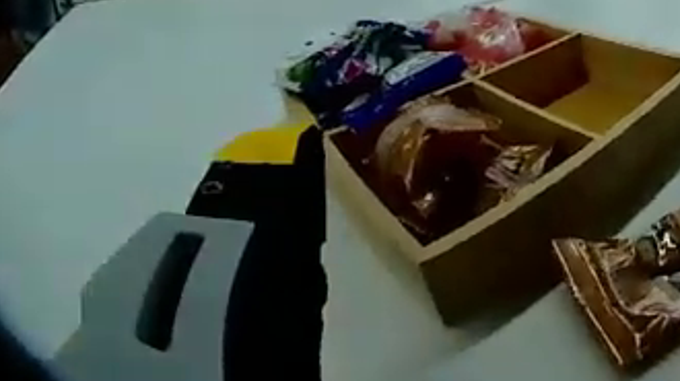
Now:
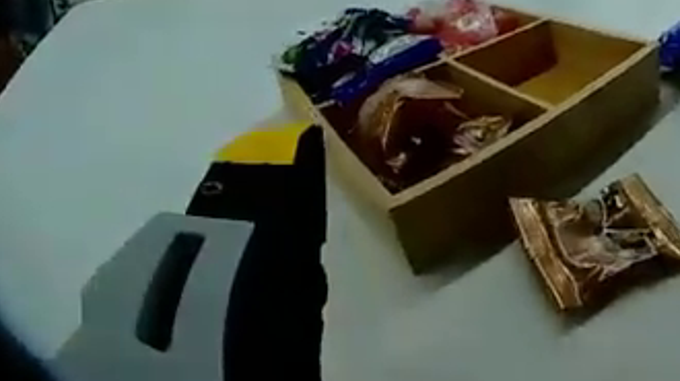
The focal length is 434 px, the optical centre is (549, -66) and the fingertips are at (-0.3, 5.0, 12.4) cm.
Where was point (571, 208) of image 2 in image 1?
[624, 249]
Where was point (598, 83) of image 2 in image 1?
[645, 106]
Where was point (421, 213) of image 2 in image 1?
[453, 258]
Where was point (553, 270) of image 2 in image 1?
[608, 321]
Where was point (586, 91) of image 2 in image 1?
[633, 116]
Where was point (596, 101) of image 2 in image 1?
[644, 127]
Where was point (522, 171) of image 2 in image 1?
[566, 209]
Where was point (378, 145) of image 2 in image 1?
[400, 184]
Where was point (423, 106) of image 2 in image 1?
[453, 138]
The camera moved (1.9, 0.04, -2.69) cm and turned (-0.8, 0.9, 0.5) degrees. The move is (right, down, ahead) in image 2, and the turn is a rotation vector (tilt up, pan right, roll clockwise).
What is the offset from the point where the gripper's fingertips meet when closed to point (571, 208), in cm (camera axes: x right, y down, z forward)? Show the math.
Same point in image 1: (624, 249)
Lens distortion: too large to triangulate
Depth ≈ 17.1 cm
Right of the camera ≈ 1.0 cm
Down from the camera ≈ 12.7 cm
Offset = (right, down, depth) − fingertips = (1.0, 12.7, 17.1) − (-0.3, 5.0, 12.4) = (1.3, 7.7, 4.7) cm
Between the fingers? no
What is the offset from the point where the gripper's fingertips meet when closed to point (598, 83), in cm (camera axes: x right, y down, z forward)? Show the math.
Same point in image 1: (645, 106)
Lens distortion: too large to triangulate
Depth ≈ 23.7 cm
Right of the camera ≈ 2.8 cm
Down from the camera ≈ 8.5 cm
Offset = (right, down, depth) − fingertips = (2.8, 8.5, 23.7) − (-0.3, 5.0, 12.4) = (3.1, 3.5, 11.3) cm
Between the fingers? no
